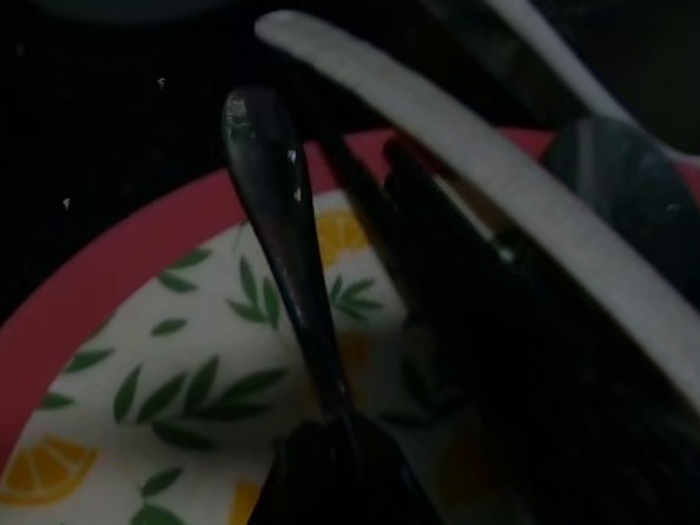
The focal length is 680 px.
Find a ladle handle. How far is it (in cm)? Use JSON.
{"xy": [527, 201], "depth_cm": 14.4}
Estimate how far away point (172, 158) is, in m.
0.194
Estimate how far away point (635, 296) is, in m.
0.132
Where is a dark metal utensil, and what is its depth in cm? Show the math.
Position in the image: (284, 234)
Endpoints: (251, 87), (304, 361)
Size in the image = sqrt((304 - 251)^2 + (361 - 87)^2) = 279 px
Actual size: about 6.4 cm
Depth = focal length * actual size / size in the image = 680 * 6.4 / 279 = 15.6 cm
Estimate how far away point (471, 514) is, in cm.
12.0
